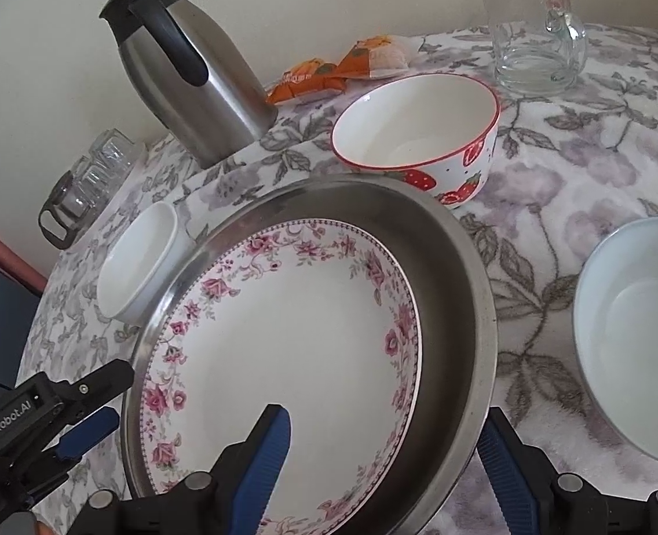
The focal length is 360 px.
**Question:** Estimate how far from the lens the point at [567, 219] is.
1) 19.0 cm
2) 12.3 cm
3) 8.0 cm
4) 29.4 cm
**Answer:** 1

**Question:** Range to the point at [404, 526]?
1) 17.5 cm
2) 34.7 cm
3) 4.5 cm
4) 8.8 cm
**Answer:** 4

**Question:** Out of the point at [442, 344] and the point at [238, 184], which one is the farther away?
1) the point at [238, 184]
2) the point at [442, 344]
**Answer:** 1

